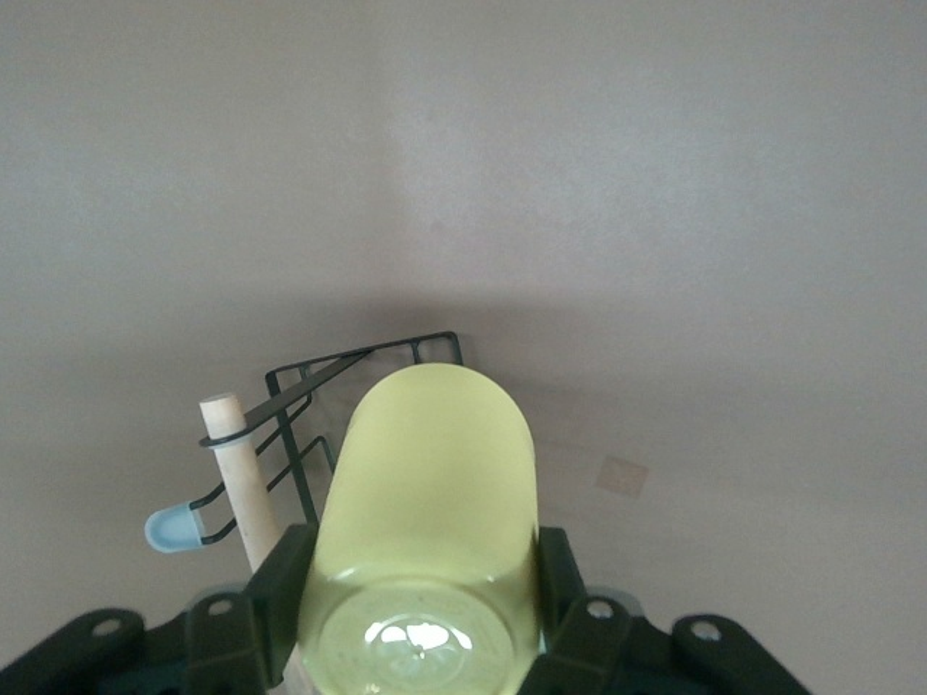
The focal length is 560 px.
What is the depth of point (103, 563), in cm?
42.3
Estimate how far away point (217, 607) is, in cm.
11.3
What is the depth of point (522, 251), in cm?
35.0
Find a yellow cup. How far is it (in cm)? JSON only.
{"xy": [420, 600], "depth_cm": 12.5}
